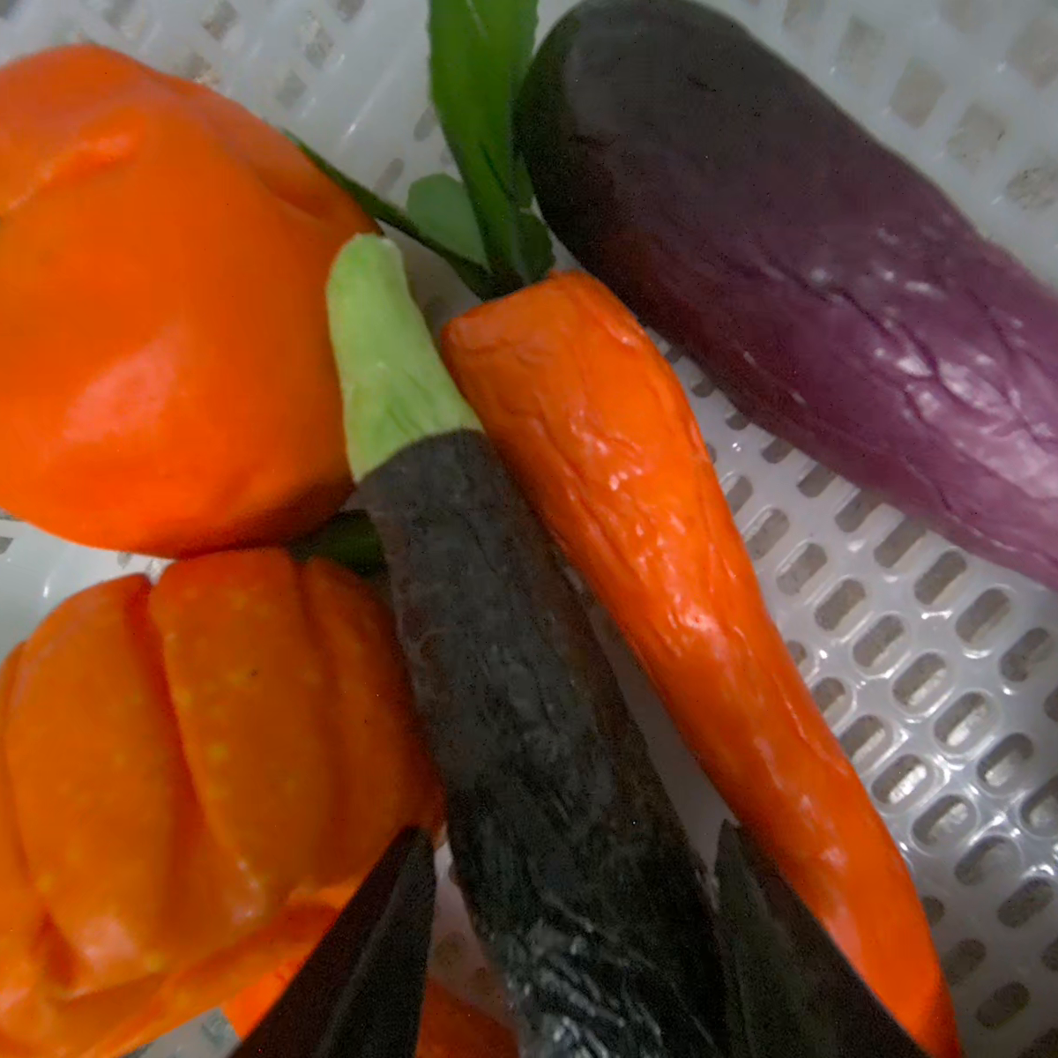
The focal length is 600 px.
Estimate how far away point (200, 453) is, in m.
0.084
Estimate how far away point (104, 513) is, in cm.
8.6
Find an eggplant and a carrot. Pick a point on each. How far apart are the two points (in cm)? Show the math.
Eggplant: at (883, 339), depth ≈ 8.0 cm
Carrot: at (566, 380), depth ≈ 8.9 cm
Difference across the image ≈ 4.3 cm
Depth difference = 8.9 − 8.0 = 0.9 cm
Straight-line distance = √(difference across the image² + depth difference²) = √(4.3² + 0.9²) = 4.4 cm
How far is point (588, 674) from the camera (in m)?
0.084
